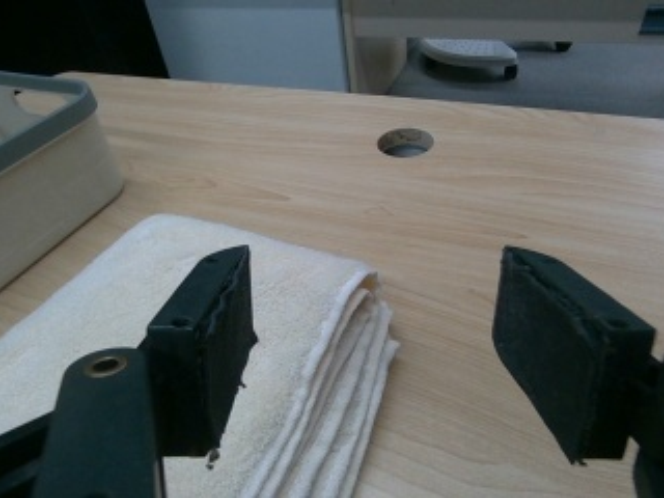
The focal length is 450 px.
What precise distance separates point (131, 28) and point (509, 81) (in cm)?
133.5

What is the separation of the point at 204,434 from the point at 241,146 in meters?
0.38

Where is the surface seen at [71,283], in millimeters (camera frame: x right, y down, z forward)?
(-138, 18, 240)

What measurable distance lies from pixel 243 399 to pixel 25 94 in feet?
1.31

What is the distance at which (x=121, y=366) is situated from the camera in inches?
2.60

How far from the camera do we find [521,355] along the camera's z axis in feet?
0.29

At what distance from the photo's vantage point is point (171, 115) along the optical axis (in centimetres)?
49.9

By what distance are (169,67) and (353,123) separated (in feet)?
4.48

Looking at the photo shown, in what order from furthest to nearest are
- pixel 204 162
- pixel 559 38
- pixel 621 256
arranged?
pixel 559 38 > pixel 204 162 > pixel 621 256

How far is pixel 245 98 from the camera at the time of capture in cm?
50.9

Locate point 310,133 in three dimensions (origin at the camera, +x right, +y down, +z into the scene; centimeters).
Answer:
(-2.0, -10.9, 42.8)

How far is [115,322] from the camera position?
21.5 centimetres

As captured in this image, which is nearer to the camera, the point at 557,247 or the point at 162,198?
the point at 557,247

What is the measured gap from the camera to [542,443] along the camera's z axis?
0.20 metres

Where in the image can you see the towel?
(102, 343)

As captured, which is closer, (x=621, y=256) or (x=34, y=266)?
(x=621, y=256)

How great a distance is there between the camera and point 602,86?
1.59 metres

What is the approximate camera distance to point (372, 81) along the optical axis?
1.62 m
